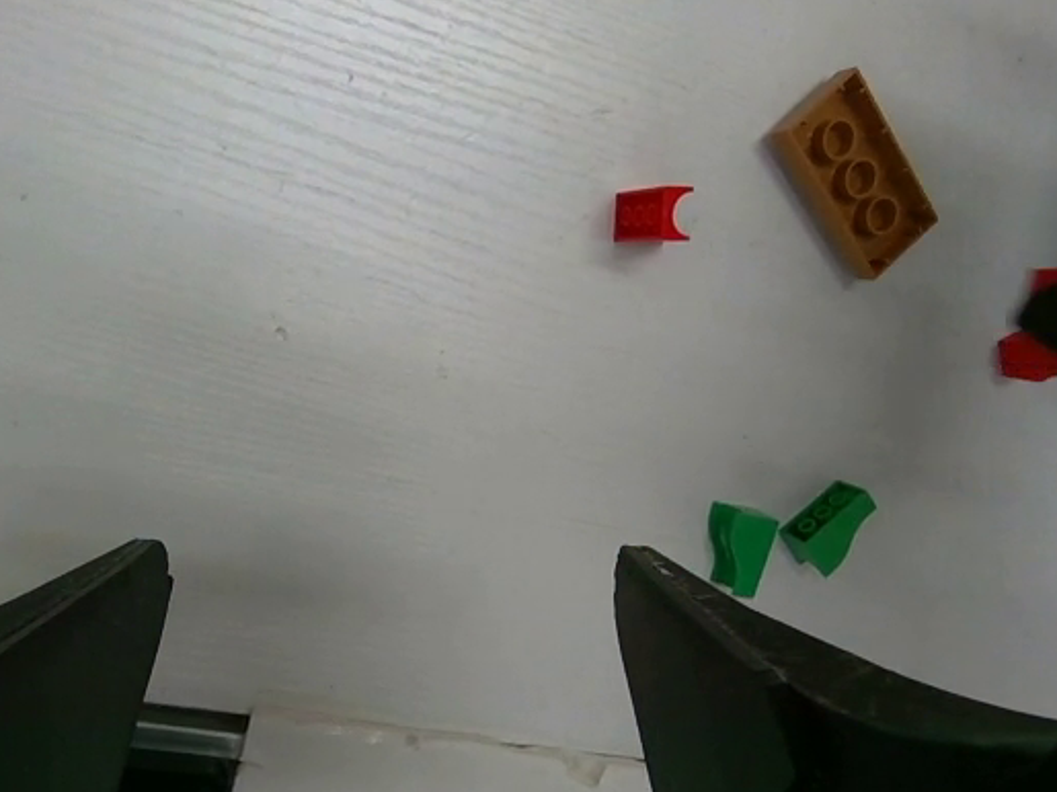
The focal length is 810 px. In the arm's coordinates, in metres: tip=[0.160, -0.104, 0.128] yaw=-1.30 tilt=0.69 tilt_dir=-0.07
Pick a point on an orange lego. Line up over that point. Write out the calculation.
Orange lego: pixel (838, 150)
Going straight down, the gripper lands at: (303, 436)
Error right in the image ≈ 0.183 m
Error up in the image ≈ 0.092 m
Image right, in the arm's axes = (cos(yaw), sin(yaw)) = (cos(-1.30), sin(-1.30)) = (0.267, -0.964)
Image up, in the arm's axes = (-sin(yaw), cos(yaw)) = (0.964, 0.267)
Move = error right × image right + error up × image up = 0.183 × (0.267, -0.964) + 0.092 × (0.964, 0.267) = (0.138, -0.152) m
Goal = tip + move = (0.160, -0.104) + (0.138, -0.152) = (0.298, -0.256) m
Length of the move = √(0.138² + (-0.152)²) = 0.205 m
Lined up already (within 0.02 m)? 0.205 ≥ 0.02, so no
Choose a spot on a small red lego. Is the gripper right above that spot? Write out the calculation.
Small red lego: pixel (643, 212)
Going straight down, the gripper lands at: (303, 436)
Error right in the image ≈ 0.106 m
Error up in the image ≈ 0.070 m
Image right, in the arm's axes = (cos(yaw), sin(yaw)) = (cos(-1.30), sin(-1.30)) = (0.267, -0.964)
Image up, in the arm's axes = (-sin(yaw), cos(yaw)) = (0.964, 0.267)
Move = error right × image right + error up × image up = 0.106 × (0.267, -0.964) + 0.070 × (0.964, 0.267) = (0.096, -0.083) m
Goal = tip + move = (0.160, -0.104) + (0.096, -0.083) = (0.256, -0.187) m
Length of the move = √(0.096² + (-0.083)²) = 0.127 m
Lined up (within 0.02 m)? 0.127 ≥ 0.02, so no
